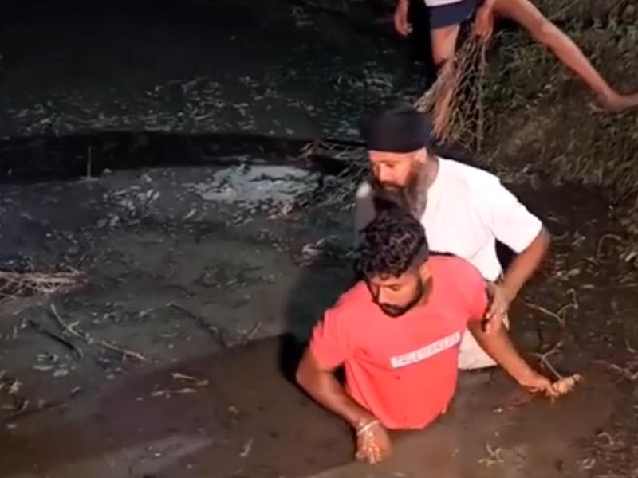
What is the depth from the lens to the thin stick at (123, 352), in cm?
480.5
